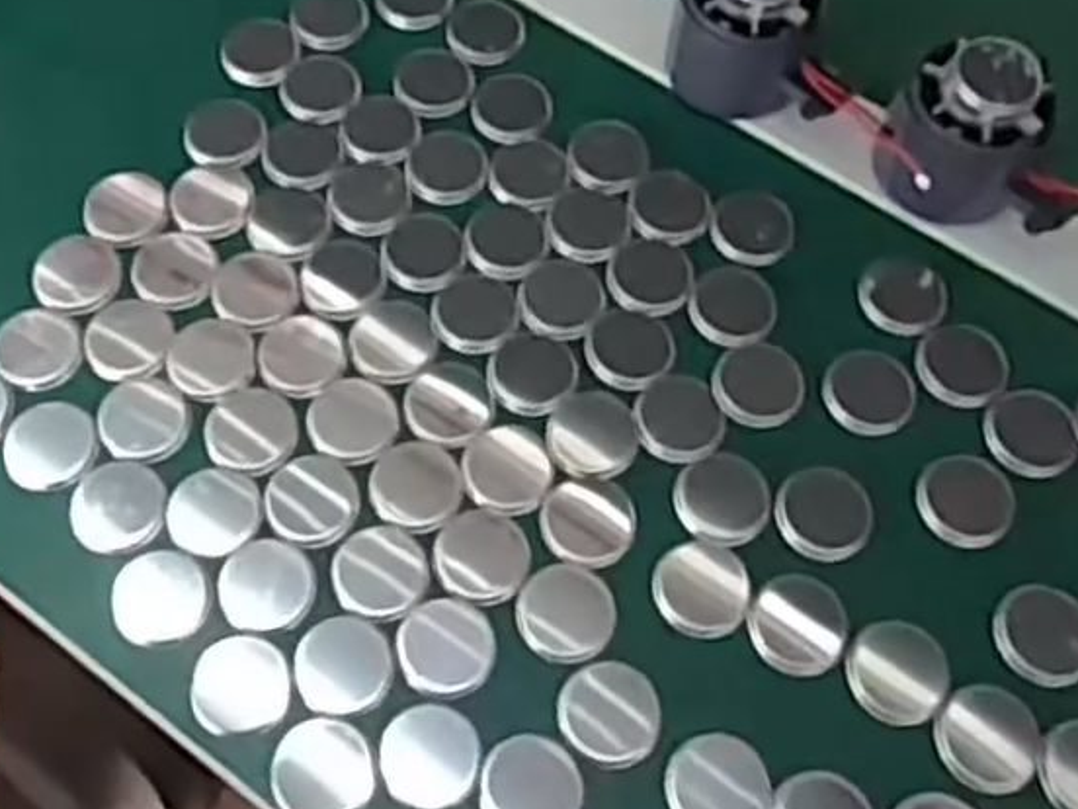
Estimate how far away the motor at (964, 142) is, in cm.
47.5
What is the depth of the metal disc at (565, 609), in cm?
41.9
